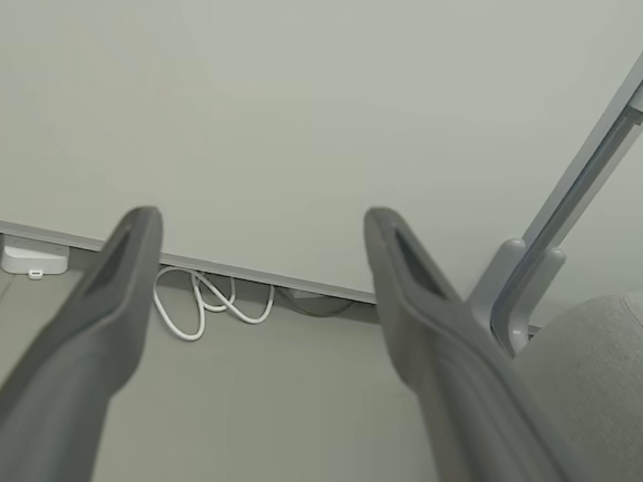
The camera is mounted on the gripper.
Depth-wise, of the point at x=575, y=401 and the point at x=344, y=124, the nearer is the point at x=575, y=401.
The Euclidean distance from the point at x=344, y=124 to the point at x=549, y=173 measures 329mm.
Behind the point at x=18, y=60, at a greater camera distance, sits the point at x=369, y=164, by 164mm.
Checking the point at x=311, y=26 against the point at x=549, y=173, the one with less depth is the point at x=311, y=26.
From where the picture was taken, the point at x=49, y=35 is about 595mm away.
Straight-line distance, the point at x=369, y=164 to the point at x=575, y=401: 378mm.
The vector from the point at x=311, y=26 to the point at x=49, y=35 has a length of 312mm.
